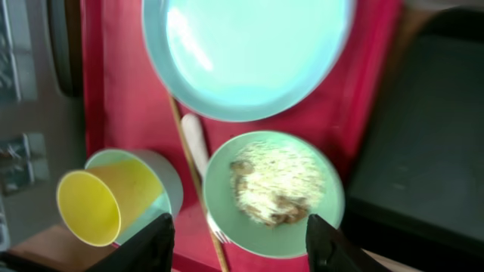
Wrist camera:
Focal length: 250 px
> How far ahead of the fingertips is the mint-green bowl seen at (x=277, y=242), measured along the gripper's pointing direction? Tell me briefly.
About 10.3 cm, forward only.
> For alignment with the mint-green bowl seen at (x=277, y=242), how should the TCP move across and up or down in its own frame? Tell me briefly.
Jog 3.7 cm to the right and 12.4 cm down.
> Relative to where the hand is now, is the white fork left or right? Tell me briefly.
Easy: left.
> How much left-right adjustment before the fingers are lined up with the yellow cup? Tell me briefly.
Probably 14.1 cm to the left.
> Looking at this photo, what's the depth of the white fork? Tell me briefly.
It's 26.1 cm away.
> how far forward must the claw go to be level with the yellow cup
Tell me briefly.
The yellow cup is 13.1 cm ahead.
